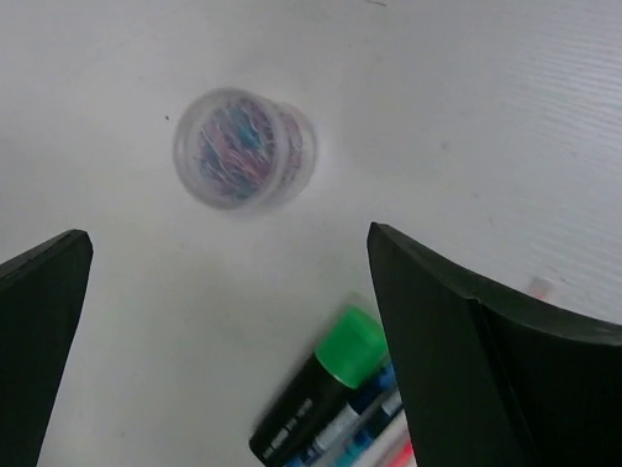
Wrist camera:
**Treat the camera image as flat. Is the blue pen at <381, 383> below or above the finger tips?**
below

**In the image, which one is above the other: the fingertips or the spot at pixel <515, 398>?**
the fingertips

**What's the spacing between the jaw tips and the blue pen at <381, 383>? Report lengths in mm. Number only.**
148

